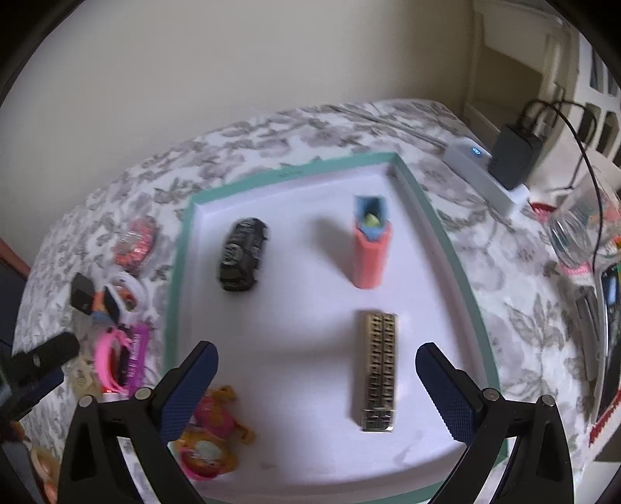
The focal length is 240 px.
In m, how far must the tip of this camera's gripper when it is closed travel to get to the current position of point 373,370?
0.047

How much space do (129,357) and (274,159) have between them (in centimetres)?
29.2

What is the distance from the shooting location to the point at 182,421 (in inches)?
2.59

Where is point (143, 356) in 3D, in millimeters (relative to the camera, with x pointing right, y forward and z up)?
(-168, 181, -82)

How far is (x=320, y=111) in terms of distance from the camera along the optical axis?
343mm

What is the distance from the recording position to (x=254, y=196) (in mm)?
247

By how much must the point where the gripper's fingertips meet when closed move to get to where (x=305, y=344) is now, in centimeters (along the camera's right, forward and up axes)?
(-0.8, 4.3, -1.6)

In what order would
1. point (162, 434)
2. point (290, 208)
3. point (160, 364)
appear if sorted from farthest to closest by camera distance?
point (290, 208)
point (160, 364)
point (162, 434)

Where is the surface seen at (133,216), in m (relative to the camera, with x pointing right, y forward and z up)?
(-0.289, 0.294, 0.092)

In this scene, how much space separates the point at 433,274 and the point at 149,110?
0.568 meters

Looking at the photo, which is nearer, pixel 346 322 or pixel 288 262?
pixel 346 322

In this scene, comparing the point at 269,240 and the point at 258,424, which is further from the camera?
the point at 269,240

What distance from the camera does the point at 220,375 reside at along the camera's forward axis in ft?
0.552

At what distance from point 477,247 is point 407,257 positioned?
3.03 inches

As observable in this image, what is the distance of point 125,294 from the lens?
20.4 centimetres

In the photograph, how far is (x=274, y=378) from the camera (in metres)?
0.163

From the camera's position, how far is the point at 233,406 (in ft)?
0.508

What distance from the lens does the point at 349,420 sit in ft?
0.464

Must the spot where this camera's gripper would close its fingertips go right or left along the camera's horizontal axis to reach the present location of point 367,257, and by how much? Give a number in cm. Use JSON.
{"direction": "right", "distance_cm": 3.0}

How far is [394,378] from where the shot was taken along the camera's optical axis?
13.6 centimetres

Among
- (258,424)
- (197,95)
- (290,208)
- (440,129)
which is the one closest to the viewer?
(258,424)

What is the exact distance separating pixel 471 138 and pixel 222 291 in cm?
41.4

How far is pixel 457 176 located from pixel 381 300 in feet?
0.631

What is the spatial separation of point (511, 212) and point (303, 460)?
308 mm

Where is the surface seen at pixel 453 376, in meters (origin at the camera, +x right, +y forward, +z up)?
(0.052, 0.073, -0.039)

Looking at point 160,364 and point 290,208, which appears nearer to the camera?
point 160,364

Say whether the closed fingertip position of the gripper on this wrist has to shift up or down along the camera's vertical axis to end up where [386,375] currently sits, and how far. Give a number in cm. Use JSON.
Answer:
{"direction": "down", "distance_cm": 2.9}
